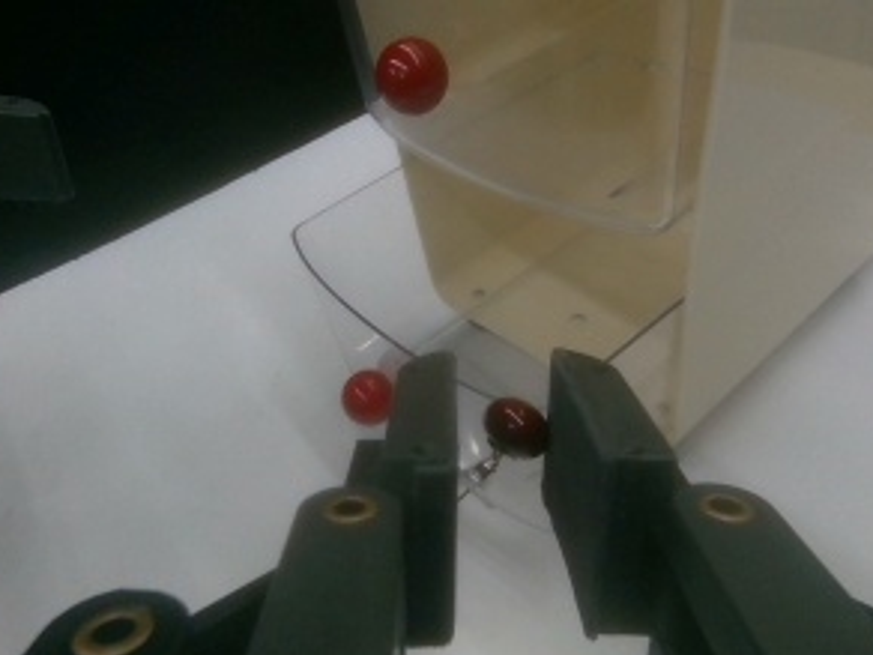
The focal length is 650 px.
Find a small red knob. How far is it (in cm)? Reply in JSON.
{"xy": [411, 73], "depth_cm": 14.7}
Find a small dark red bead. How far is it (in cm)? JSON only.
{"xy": [518, 432], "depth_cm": 8.7}
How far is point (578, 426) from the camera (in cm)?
8.1
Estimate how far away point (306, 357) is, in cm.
29.3
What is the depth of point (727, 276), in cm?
17.0
